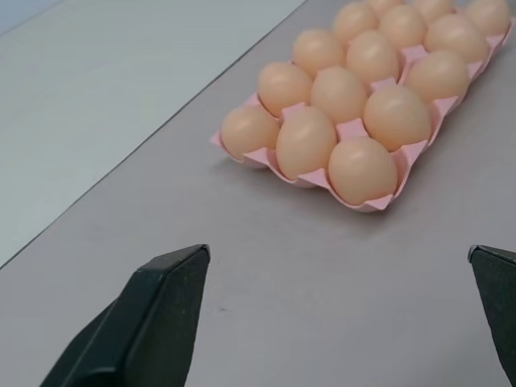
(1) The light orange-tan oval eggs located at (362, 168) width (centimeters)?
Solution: That'd be about 3.8 cm.
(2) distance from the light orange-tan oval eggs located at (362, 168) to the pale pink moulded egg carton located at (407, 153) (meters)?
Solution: 0.031 m
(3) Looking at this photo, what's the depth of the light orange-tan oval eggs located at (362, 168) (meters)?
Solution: Looks like 0.220 m.
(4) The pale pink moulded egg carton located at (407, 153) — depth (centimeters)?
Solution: Maybe 22.9 cm.
